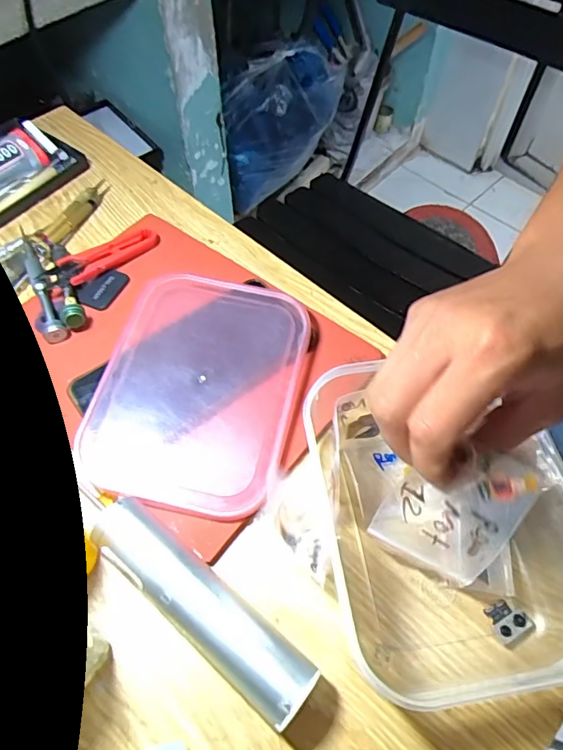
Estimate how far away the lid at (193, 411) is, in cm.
34.2
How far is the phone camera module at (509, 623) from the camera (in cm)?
28.2
